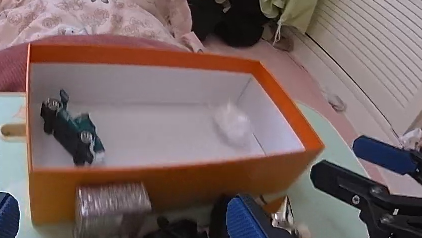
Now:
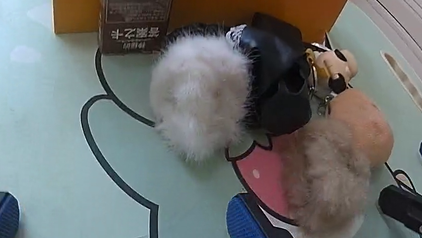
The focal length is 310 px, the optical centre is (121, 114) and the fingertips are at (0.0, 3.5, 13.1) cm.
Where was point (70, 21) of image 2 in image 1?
[47, 215]
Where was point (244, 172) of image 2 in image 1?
out of view
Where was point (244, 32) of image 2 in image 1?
out of view
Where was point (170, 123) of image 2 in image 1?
out of view
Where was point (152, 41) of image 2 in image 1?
out of view
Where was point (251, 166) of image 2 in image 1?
out of view
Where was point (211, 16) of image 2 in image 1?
[180, 202]
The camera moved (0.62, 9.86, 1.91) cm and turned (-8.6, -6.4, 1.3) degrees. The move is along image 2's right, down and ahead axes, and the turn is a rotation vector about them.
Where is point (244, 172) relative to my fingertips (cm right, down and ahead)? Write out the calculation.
Same point in image 1: out of view, so can't triangulate
Estimated depth: about 14.4 cm
Right of the camera: about 6.1 cm
Down from the camera: about 2.9 cm
Offset = (right, down, depth) - fingertips = (6.1, 2.9, 14.4) - (0.0, 3.5, 13.1) = (6.1, -0.6, 1.3) cm
Is that point where the fingertips would close? no
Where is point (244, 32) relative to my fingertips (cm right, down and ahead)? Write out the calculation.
Same point in image 1: out of view, so can't triangulate
Estimated depth: about 13.7 cm
Right of the camera: about 5.9 cm
Down from the camera: about -3.9 cm
Offset = (right, down, depth) - fingertips = (5.9, -3.9, 13.7) - (0.0, 3.5, 13.1) = (5.9, -7.4, 0.6) cm
Is that point where the fingertips would close? no
